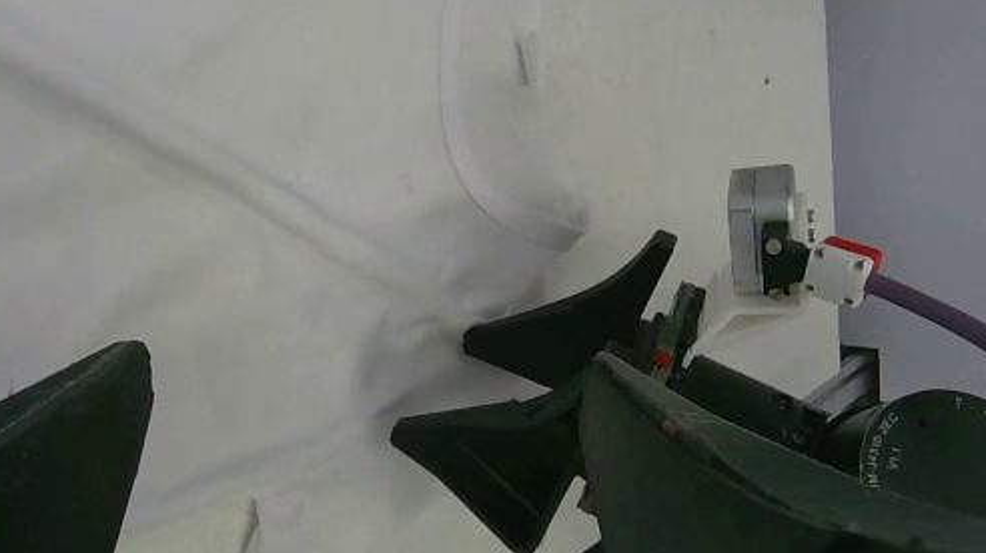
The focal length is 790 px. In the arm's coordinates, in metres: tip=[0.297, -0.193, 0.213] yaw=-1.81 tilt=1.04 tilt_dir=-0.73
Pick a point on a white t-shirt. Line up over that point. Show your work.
White t-shirt: pixel (145, 65)
Going straight down, the gripper lands at: (65, 307)
Offset right in the image ≈ 0.030 m
Offset up in the image ≈ 0.097 m
Image right, in the arm's axes = (cos(yaw), sin(yaw)) = (cos(-1.81), sin(-1.81)) = (-0.237, -0.972)
Image up, in the arm's axes = (-sin(yaw), cos(yaw)) = (0.972, -0.237)
Move = offset right * image right + offset up * image up = 0.030 * (-0.237, -0.972) + 0.097 * (0.972, -0.237) = (0.087, -0.052) m
New position = tip + move = (0.297, -0.193) + (0.087, -0.052) = (0.384, -0.245) m
Distance to move = sqrt(0.087^2 + (-0.052)^2) = 0.101 m
Lined up to begin with (within 0.02 m)? 0.101 >= 0.02, so no
